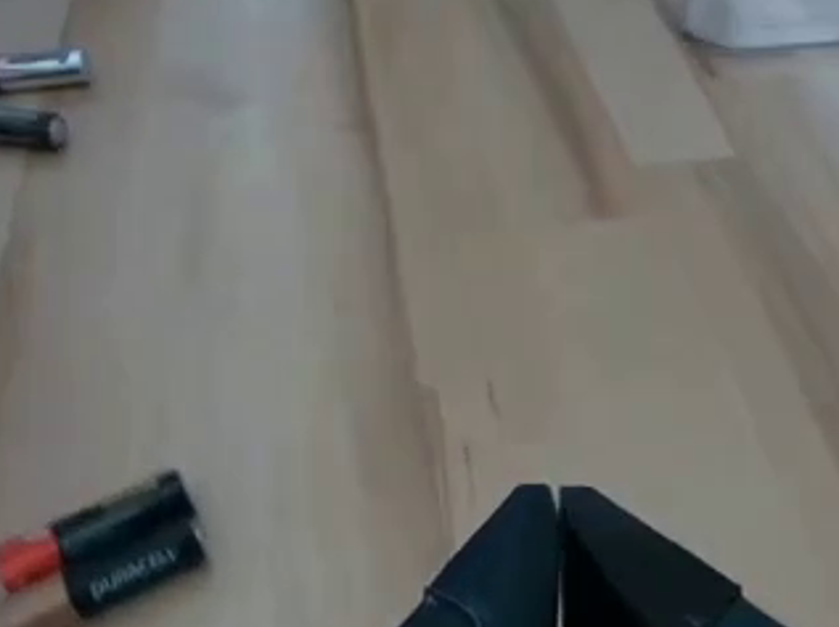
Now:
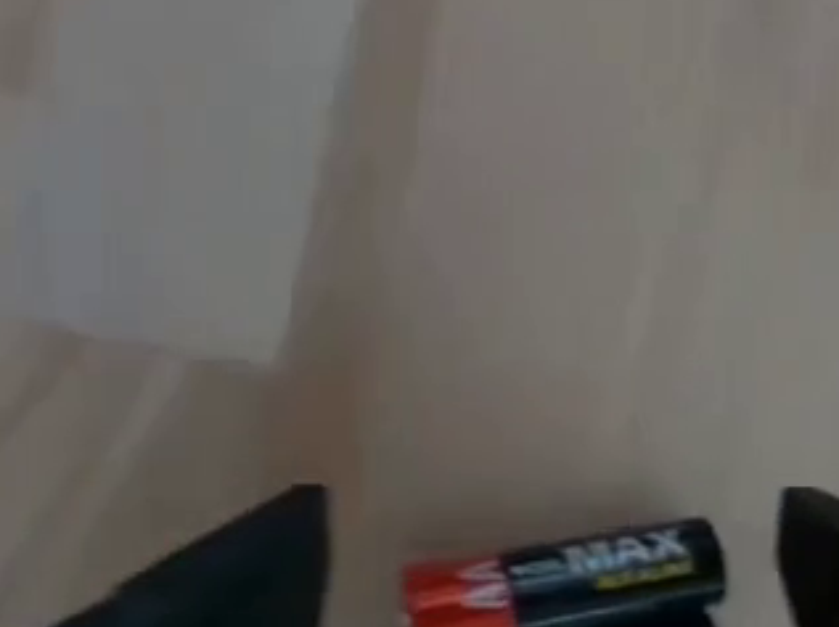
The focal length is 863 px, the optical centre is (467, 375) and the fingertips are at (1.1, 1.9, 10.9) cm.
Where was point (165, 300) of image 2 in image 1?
out of view
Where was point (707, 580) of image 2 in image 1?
[167, 487]
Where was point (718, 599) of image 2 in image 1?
[182, 501]
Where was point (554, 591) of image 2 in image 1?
[78, 520]
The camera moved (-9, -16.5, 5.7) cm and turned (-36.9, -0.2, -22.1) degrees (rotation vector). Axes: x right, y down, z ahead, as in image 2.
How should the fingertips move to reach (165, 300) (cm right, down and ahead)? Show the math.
In image 1: out of view, so can't triangulate
Estimated depth ≈ 13.3 cm
Right of the camera = (x - centre x) * depth / focal length = (165 - 467) * 13.3 / 863 = -4.7 cm
Down from the camera = (y - centre y) * depth / focal length = (300 - 375) * 13.3 / 863 = -1.2 cm
From the fingertips = (right, down, depth) - fingertips = (-4.7, -1.2, 13.3) - (1.1, 1.9, 10.9) = (-5.8, -3.1, 2.4) cm
Is that point where the fingertips would close? no
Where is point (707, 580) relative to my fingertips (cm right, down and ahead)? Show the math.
In image 1: (167, 487)
Lens distortion: small
With the camera's turn undone = (167, 487) rotated by (36.9, 0.2, 22.1) degrees = (213, -255)
Parallax in y = -255 - 580 = -835 px
Pixels from centre = -255 - 375 = -630 px
Depth = (focal length * move down - pixels from centre * move ahead) / parallax = (863 * (-16.5) - (-630) * 5.7) / (-835) = (-14239.5 - (-3591)) / (-835) = -10648.5 / (-835) = 12.8 cm
Right of the camera = (x - centre x) * depth / focal length = (707 - 467) * 12.8 / 863 = 3.6 cm
Down from the camera = (y - centre y) * depth / focal length = (580 - 375) * 12.8 / 863 = 3.0 cm
From the fingertips = (right, down, depth) - fingertips = (3.6, 3.0, 12.8) - (1.1, 1.9, 10.9) = (2.5, 1.1, 1.9) cm
Is that point where the fingertips would close? maybe
